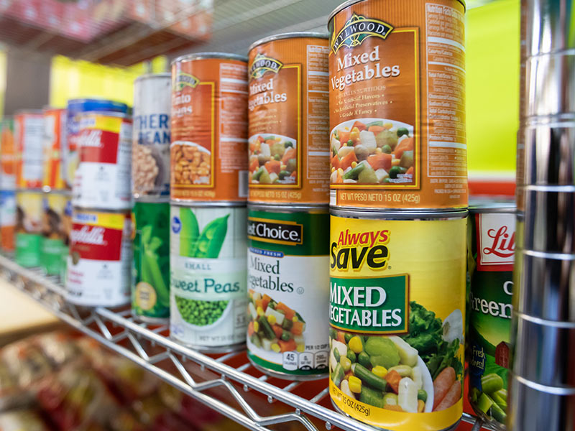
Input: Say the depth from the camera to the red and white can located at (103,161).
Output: Approx. 52.4 cm
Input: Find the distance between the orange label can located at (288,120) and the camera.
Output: Approx. 39.5 cm
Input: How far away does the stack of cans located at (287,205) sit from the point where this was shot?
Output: Approx. 39.4 cm
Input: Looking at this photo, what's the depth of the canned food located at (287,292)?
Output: Approx. 39.4 cm
